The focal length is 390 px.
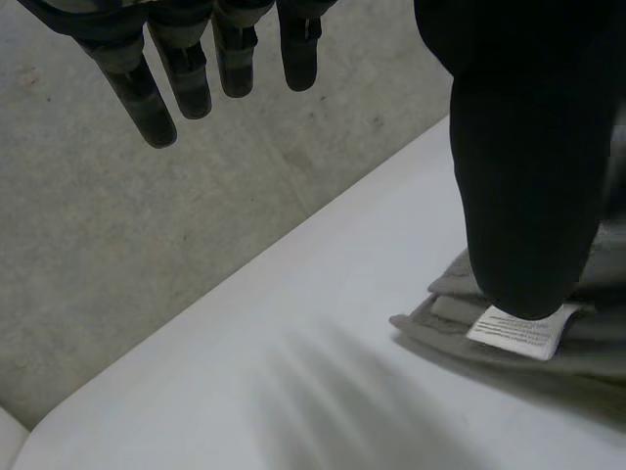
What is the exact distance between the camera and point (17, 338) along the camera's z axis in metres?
0.566

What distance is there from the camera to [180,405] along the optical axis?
0.388m

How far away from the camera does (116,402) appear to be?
48.3cm

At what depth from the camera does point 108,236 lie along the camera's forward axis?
59.5cm

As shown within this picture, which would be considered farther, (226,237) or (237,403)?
(226,237)

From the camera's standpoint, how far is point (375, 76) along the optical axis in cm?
73.8

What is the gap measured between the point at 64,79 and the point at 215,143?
22.8 cm

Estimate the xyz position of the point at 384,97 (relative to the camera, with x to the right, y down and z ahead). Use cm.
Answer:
(13.9, -27.6, 75.1)

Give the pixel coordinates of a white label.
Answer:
[517, 330]

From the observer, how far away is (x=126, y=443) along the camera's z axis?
38.6 centimetres

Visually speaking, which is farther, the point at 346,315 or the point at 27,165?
the point at 27,165

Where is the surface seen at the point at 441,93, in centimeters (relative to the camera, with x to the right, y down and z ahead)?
(26.7, -30.3, 80.0)

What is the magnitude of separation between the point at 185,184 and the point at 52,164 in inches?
7.38

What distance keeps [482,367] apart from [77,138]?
0.606m

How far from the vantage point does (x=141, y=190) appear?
60.6 centimetres

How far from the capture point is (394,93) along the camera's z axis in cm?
75.8

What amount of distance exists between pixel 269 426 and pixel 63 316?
1.511 ft

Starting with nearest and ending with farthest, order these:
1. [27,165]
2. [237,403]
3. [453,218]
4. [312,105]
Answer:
[237,403]
[453,218]
[27,165]
[312,105]
